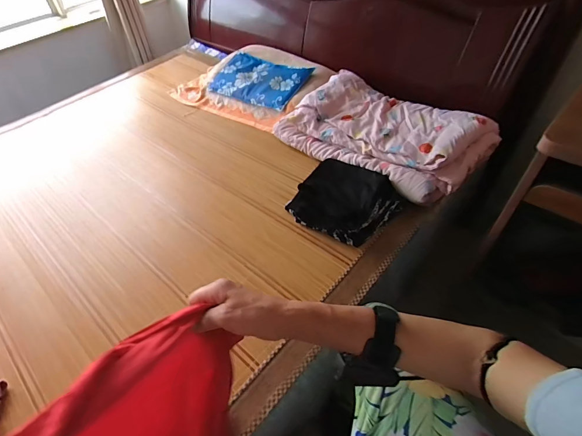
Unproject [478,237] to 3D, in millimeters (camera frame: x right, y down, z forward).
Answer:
(613, 64, 1157)

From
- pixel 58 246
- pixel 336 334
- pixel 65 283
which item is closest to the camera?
pixel 336 334

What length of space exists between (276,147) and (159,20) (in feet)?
4.846

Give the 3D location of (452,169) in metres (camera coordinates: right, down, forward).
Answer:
(0.363, -0.109, 0.793)

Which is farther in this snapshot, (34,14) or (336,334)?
(34,14)

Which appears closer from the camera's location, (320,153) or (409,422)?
(409,422)

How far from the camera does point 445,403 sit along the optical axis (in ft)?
1.731

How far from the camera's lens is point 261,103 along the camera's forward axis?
1203 mm

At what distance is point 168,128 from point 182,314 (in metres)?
1.071

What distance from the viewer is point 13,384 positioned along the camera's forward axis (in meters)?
0.610

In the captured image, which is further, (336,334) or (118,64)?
(118,64)

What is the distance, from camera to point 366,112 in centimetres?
101.9

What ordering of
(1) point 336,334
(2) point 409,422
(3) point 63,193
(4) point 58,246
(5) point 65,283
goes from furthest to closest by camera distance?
(3) point 63,193 > (4) point 58,246 > (5) point 65,283 > (2) point 409,422 > (1) point 336,334

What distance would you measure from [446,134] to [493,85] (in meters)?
0.269

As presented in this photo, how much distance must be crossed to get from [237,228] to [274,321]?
1.699 ft

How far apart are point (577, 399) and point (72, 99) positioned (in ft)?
6.053

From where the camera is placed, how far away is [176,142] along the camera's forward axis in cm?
122.4

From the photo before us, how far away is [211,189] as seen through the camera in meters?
0.985

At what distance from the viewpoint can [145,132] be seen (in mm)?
1267

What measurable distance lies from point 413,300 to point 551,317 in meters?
0.421

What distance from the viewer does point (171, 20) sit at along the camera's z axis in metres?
1.960

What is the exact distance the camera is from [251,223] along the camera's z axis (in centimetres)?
87.4

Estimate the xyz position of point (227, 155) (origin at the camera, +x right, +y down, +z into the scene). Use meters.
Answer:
(-0.218, -0.215, 1.140)
